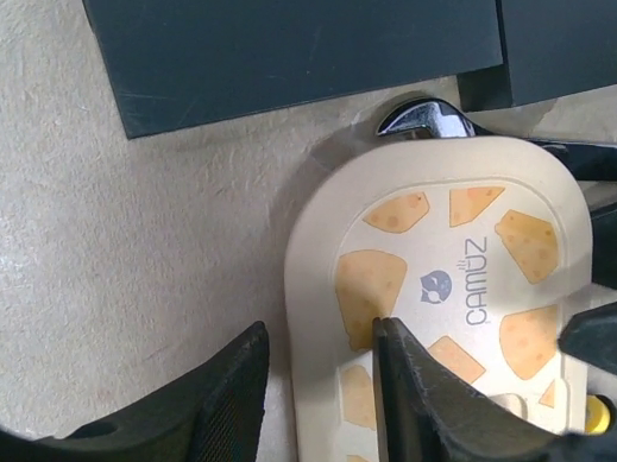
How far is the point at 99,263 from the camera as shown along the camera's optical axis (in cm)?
13.6

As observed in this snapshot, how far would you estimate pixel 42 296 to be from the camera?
5.23 inches

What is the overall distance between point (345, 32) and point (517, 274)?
0.297 feet

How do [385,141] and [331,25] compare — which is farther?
[385,141]

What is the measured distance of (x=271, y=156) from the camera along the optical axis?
0.15m

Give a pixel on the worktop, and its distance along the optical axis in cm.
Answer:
[23,251], 13.0 cm

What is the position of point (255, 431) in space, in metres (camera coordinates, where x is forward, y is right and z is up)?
(0.117, -0.012, -0.046)

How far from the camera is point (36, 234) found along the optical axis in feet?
0.43

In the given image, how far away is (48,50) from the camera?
0.13 meters

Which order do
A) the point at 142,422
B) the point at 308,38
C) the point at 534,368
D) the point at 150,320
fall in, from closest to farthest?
the point at 142,422, the point at 308,38, the point at 150,320, the point at 534,368

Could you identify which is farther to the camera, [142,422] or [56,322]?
[56,322]

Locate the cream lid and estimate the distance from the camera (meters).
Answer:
(439, 274), 0.150 meters

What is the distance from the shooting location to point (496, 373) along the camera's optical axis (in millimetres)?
159

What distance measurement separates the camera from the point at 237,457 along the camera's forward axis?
0.10 meters

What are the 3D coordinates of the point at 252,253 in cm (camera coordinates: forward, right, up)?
(14.8, -1.5, -0.7)

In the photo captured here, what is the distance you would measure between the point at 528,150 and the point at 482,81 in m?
0.03

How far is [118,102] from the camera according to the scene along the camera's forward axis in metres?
0.11

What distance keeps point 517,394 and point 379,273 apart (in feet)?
0.22

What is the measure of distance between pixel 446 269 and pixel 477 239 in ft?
0.04

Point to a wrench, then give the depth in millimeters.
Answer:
(604, 154), 181 millimeters
